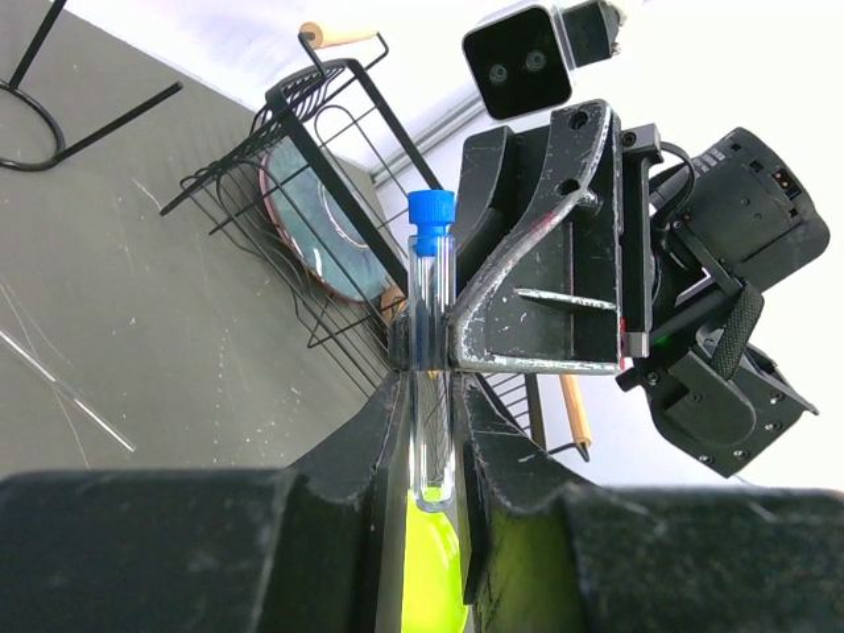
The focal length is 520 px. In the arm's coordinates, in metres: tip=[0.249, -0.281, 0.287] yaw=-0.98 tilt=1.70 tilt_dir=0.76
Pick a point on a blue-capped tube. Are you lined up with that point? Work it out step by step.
Blue-capped tube: at (431, 207)
Where the gripper would land if it went straight down: (432, 383)
Offset right in the image ≈ -0.036 m
Offset up in the image ≈ 0.020 m
Image right, in the arm's axes = (cos(yaw), sin(yaw)) = (cos(-0.98), sin(-0.98)) = (0.557, -0.830)
Image up, in the arm's axes = (-sin(yaw), cos(yaw)) = (0.830, 0.557)
Move = offset right × image right + offset up × image up = -0.036 × (0.557, -0.830) + 0.020 × (0.830, 0.557) = (-0.003, 0.041) m
New position = tip + move = (0.249, -0.281) + (-0.003, 0.041) = (0.246, -0.240) m
Length of the move = √((-0.003)² + 0.041²) = 0.041 m
Lined up (within 0.02 m)? 0.041 ≥ 0.02, so no
